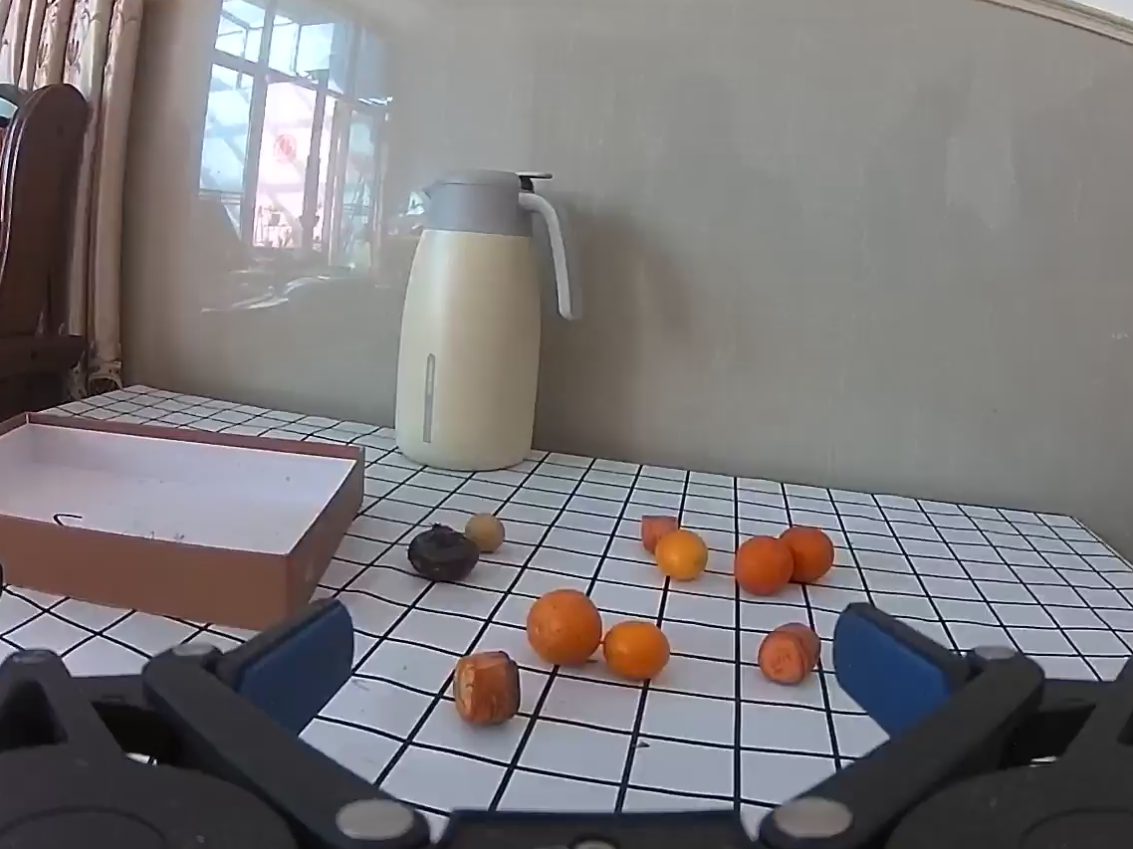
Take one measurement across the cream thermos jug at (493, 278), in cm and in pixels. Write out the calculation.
Real size ≈ 27.3 cm
Opposite edges: (477, 469), (502, 171)
Size in pixels = √((502 - 477)² + (469 - 171)²) = 299 px
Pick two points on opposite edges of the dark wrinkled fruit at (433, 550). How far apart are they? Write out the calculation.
Real size ≈ 4.2 cm
Opposite edges: (412, 540), (471, 569)
Size in pixels = √((471 - 412)² + (569 - 540)²) = 66 px
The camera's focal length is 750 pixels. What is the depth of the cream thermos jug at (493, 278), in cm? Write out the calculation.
Distance from the camera = focal length · real size / size in pixels = 750 · 27.3 / 299 = 68.5 cm
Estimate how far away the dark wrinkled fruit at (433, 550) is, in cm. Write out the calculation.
Distance from the camera = focal length · real size / size in pixels = 750 · 4.2 / 66 = 47.7 cm
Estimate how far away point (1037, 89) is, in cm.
64.3
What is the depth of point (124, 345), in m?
0.892
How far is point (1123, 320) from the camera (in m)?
0.674
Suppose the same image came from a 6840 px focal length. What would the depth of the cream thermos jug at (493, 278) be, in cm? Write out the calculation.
Distance from the camera = focal length · real size / size in pixels = 6840 · 27.3 / 299 = 624.5 cm
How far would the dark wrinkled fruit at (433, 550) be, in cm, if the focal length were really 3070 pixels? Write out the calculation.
Distance from the camera = focal length · real size / size in pixels = 3070 · 4.2 / 66 = 195.4 cm
